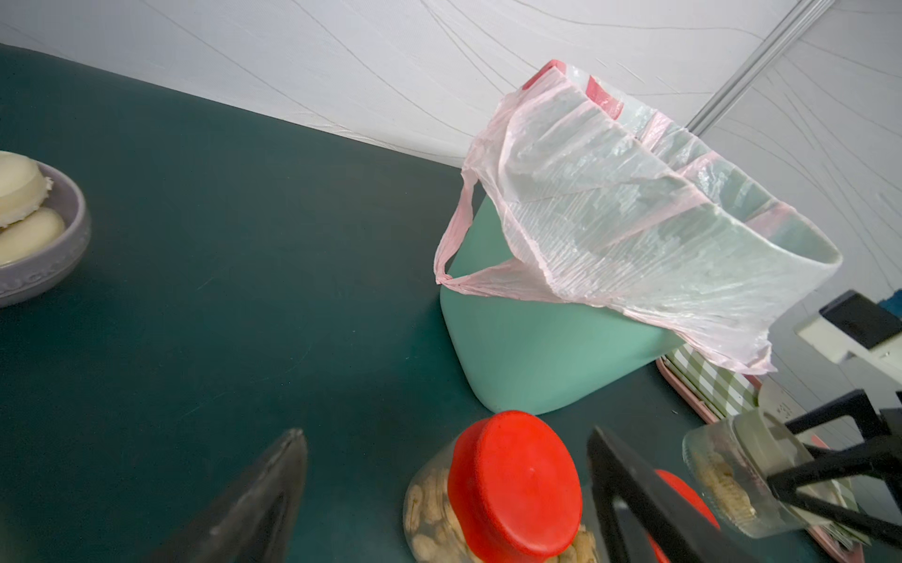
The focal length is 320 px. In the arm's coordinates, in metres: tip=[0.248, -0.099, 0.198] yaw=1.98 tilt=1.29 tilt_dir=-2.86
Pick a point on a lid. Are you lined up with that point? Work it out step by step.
Lid: pixel (515, 497)
Going straight down, the gripper lands at: (336, 543)
Gap right in the picture ≈ 0.063 m
Gap up in the picture ≈ 0.005 m
Picture right, in the arm's axes = (cos(yaw), sin(yaw)) = (cos(1.98), sin(1.98)) = (-0.398, 0.917)
Picture up, in the arm's axes = (-sin(yaw), cos(yaw)) = (-0.917, -0.398)
Move = gap right · picture right + gap up · picture up = 0.063 · (-0.398, 0.917) + 0.005 · (-0.917, -0.398) = (-0.030, 0.056) m
Goal = tip + move = (0.248, -0.099) + (-0.030, 0.056) = (0.218, -0.043) m
Length of the move = √((-0.030)² + 0.056²) = 0.064 m
Lined up (within 0.02 m)? 0.064 ≥ 0.02, so no
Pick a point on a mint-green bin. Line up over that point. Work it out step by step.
Mint-green bin: pixel (537, 353)
Going straight down, the gripper lands at: (336, 543)
Gap right in the picture ≈ 0.116 m
Gap up in the picture ≈ 0.107 m
Picture right, in the arm's axes = (cos(yaw), sin(yaw)) = (cos(1.98), sin(1.98)) = (-0.398, 0.917)
Picture up, in the arm's axes = (-sin(yaw), cos(yaw)) = (-0.917, -0.398)
Move = gap right · picture right + gap up · picture up = 0.116 · (-0.398, 0.917) + 0.107 · (-0.917, -0.398) = (-0.144, 0.064) m
Goal = tip + move = (0.248, -0.099) + (-0.144, 0.064) = (0.104, -0.035) m
Length of the move = √((-0.144)² + 0.064²) = 0.158 m
Lined up before the move (within 0.02 m)? 0.158 ≥ 0.02, so no
